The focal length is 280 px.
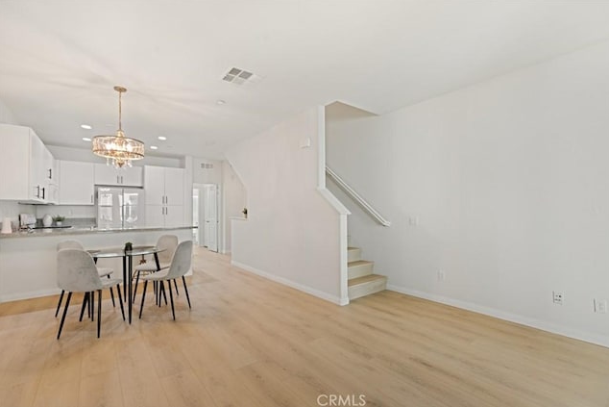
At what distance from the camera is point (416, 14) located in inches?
89.2

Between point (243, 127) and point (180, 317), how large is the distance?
133 inches

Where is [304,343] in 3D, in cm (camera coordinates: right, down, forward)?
(0, 135, 270)

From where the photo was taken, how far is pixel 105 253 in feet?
11.3

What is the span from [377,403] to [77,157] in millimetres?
8173

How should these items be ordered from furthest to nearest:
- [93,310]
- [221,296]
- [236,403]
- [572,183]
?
1. [221,296]
2. [93,310]
3. [572,183]
4. [236,403]

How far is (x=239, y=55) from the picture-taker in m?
2.84

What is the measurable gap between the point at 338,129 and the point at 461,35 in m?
3.06

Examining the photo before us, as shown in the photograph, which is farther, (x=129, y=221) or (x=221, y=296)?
(x=129, y=221)

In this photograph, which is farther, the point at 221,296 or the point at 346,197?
the point at 346,197

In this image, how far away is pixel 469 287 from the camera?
3582 mm

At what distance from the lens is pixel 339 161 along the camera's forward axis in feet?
18.0

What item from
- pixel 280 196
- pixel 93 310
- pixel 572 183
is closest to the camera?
pixel 572 183

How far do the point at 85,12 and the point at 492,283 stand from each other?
485 centimetres

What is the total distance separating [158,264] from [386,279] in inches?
137

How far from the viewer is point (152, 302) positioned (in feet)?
12.8

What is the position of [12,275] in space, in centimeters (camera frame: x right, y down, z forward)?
(-418, 103, 402)

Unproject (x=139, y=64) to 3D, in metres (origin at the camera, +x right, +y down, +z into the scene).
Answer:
(-1.76, -1.48, 2.99)

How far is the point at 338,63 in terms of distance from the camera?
3.03 meters

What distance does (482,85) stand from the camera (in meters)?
3.46

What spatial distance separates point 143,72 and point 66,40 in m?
0.69

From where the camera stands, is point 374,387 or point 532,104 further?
point 532,104

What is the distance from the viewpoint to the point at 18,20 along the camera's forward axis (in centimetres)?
231
